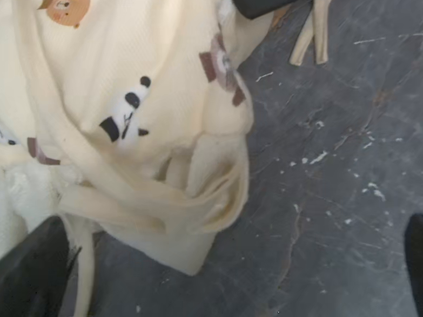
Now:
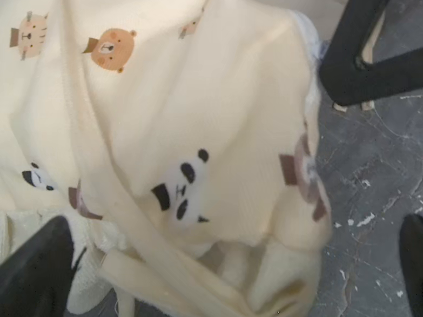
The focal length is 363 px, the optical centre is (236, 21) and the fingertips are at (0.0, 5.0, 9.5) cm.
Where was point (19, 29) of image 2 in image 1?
out of view
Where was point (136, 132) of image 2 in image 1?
[86, 76]
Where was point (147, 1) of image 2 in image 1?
out of view
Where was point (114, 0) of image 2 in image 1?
out of view
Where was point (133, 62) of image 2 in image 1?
[88, 18]
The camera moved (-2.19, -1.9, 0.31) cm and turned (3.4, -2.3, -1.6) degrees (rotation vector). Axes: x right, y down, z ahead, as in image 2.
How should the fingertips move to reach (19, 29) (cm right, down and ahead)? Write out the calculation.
In image 1: out of view, so can't triangulate
Estimated depth ≈ 22.7 cm
Right of the camera = (x − centre x) × depth / focal length = (19 − 236) × 22.7 / 363 = -13.6 cm
Down from the camera = (y − centre y) × depth / focal length = (29 − 21) × 22.7 / 363 = 0.5 cm
From the fingertips = (right, down, depth) − fingertips = (-13.6, 0.5, 22.7) − (0.0, 5.0, 9.5) = (-13.6, -4.5, 13.2) cm
Between the fingers? no
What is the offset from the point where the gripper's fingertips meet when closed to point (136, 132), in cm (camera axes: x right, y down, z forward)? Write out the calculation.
In image 1: (86, 76)
Lens distortion: small, but non-square pixels can throw off triangulation
Estimated depth ≈ 15.9 cm
Right of the camera ≈ -4.4 cm
Down from the camera ≈ 4.5 cm
From the fingertips = (right, down, depth) − fingertips = (-4.4, 4.5, 15.9) − (0.0, 5.0, 9.5) = (-4.4, -0.5, 6.4) cm
Between the fingers? no
